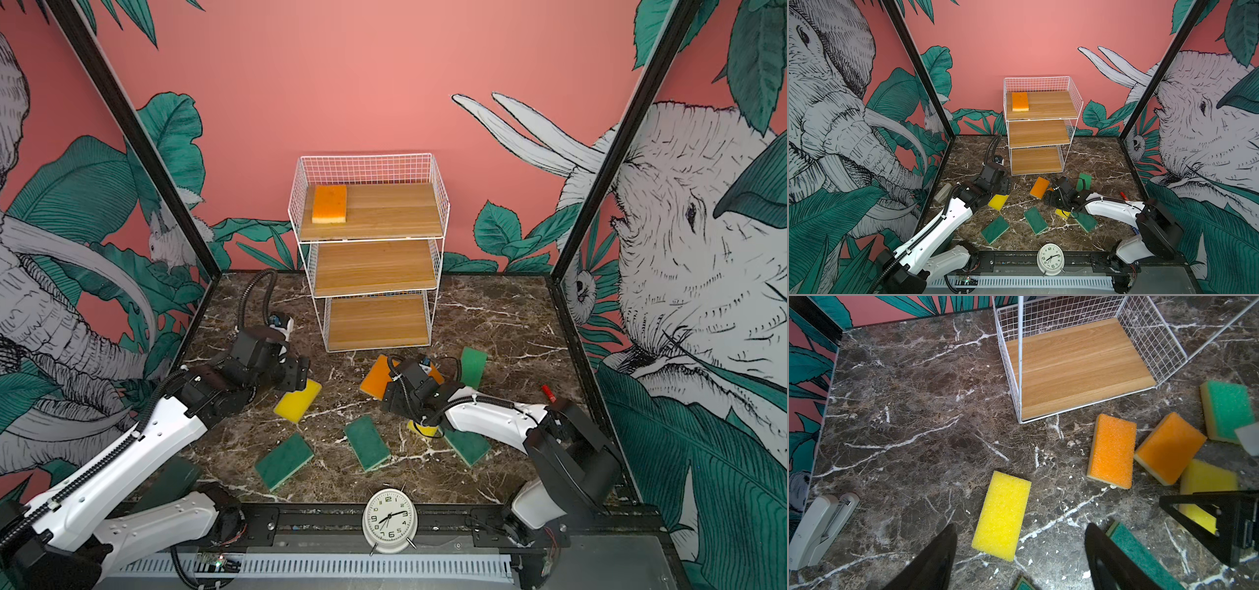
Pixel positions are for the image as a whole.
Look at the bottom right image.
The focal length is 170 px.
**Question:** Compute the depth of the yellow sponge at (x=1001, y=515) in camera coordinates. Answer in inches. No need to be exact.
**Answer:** Around 10 in.

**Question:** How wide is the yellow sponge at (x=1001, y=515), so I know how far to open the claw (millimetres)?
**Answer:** Around 68 mm.

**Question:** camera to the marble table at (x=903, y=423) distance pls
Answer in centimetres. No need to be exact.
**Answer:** Around 34 cm.

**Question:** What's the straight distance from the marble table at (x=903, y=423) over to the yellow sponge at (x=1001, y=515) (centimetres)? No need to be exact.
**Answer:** Around 27 cm.

